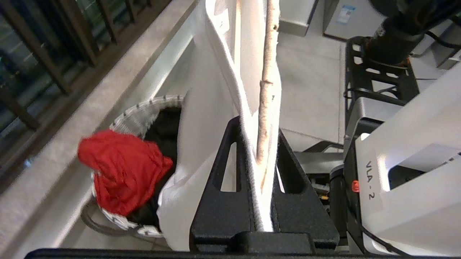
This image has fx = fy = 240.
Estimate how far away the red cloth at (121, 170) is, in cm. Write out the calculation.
Real size: about 20.4 cm
Opposite edges: (80, 142), (153, 192)
Apparent size = sqrt((153 - 80)^2 + (192 - 142)^2) = 88 px
Depth = focal length * real size / apparent size = 240 * 20.4 / 88 = 55.6 cm
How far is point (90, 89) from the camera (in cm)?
74.0
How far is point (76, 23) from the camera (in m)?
0.638
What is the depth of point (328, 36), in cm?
148.2
